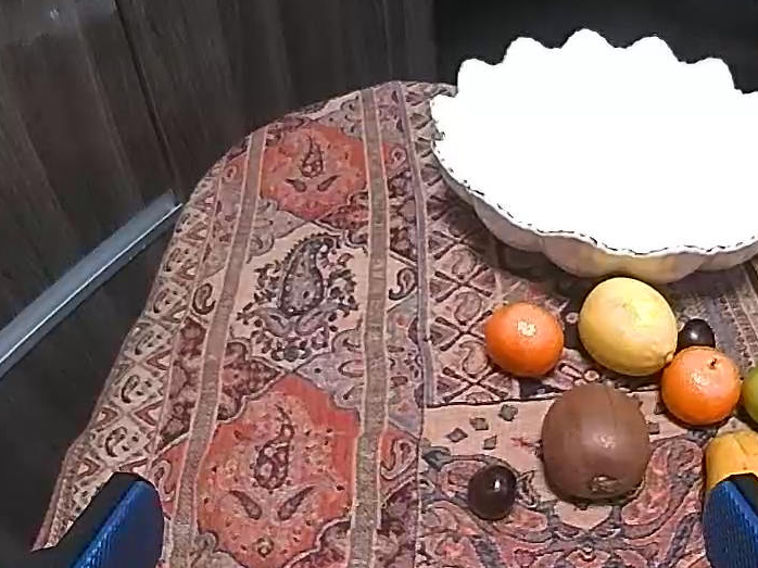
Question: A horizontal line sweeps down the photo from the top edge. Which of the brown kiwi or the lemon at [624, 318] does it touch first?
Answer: the lemon

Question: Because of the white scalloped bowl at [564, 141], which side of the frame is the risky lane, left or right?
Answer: right

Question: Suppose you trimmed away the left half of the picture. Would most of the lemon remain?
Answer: yes

